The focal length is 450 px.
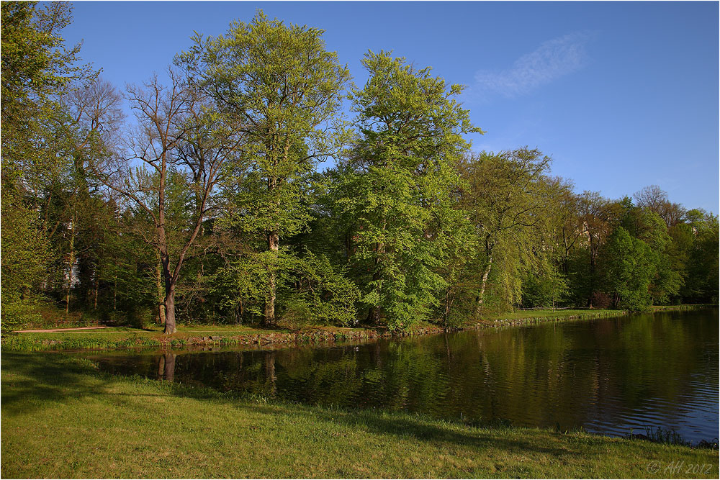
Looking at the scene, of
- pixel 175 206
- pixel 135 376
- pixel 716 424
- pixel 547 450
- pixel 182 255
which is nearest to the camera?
pixel 547 450

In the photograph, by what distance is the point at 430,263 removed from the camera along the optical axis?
87.2 feet

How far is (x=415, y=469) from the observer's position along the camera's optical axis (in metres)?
6.04

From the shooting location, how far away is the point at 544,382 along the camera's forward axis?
546 inches

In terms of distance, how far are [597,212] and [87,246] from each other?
5346 centimetres

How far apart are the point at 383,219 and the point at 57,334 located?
17132mm

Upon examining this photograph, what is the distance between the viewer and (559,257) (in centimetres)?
4350

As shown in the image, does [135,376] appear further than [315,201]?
No

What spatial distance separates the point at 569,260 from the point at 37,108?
52654 millimetres

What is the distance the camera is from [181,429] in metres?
7.58

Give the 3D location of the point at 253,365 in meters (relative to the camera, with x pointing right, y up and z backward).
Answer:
(-4.00, -4.69, -16.81)

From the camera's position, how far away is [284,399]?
1173 centimetres

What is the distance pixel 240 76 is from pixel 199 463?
2329 cm

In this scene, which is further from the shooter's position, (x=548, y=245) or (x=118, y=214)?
(x=548, y=245)

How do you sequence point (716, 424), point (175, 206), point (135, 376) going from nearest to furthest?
point (716, 424) < point (135, 376) < point (175, 206)

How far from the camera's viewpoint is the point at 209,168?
23.2 metres

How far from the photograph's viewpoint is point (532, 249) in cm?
3619

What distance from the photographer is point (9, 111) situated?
35.9 feet

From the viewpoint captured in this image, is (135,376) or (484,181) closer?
(135,376)

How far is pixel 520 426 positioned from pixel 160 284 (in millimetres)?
19892

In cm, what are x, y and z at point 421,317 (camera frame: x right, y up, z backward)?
(371, -464, -2708)

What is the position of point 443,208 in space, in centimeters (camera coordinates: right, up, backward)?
(535, 202, -2867)

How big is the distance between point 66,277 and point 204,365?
1546 cm
